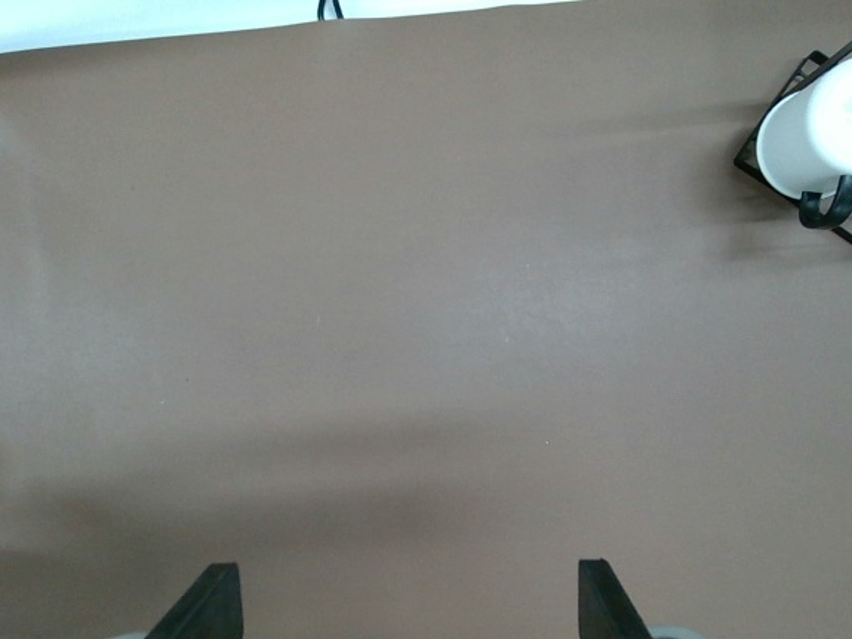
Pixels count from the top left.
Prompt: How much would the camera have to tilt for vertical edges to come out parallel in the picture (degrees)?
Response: 84°.

